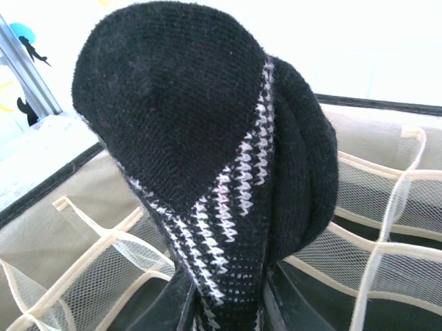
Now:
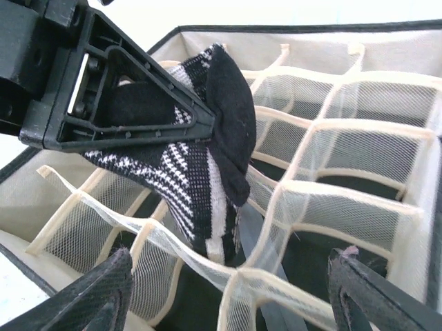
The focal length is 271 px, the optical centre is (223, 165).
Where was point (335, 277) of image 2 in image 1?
on the gripper
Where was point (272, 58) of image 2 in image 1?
hidden
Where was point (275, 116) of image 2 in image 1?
hidden
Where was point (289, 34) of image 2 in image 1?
[325, 104]
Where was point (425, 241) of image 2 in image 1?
out of view
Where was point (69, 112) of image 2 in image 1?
out of view
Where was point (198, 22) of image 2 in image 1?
hidden
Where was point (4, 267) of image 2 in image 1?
out of view
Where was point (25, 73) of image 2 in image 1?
moved
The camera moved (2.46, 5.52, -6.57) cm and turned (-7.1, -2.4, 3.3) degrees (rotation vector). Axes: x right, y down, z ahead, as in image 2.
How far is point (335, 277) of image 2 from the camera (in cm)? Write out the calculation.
In image 1: it moves with the camera, so can't triangulate
Depth by eye: about 8.7 cm
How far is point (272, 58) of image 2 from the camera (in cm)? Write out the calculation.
In image 1: hidden, so can't triangulate
Depth by eye: about 32.4 cm
